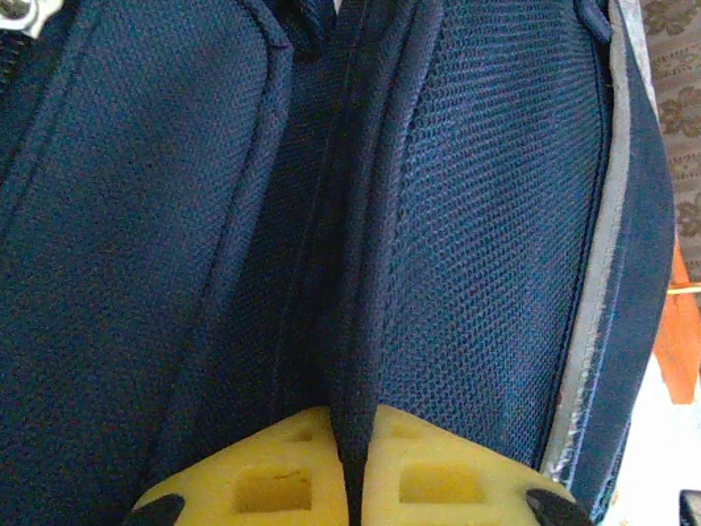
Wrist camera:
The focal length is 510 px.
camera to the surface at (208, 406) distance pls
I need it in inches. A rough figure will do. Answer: Roughly 3 inches.
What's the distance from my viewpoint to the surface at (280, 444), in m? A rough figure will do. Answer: Roughly 0.08 metres.
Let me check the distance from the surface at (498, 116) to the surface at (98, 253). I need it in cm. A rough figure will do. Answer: Roughly 9 centimetres.
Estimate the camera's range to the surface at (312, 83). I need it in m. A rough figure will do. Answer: Roughly 0.11 metres.
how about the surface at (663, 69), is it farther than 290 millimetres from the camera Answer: Yes.
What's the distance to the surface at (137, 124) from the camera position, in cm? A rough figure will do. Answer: Roughly 8 centimetres.
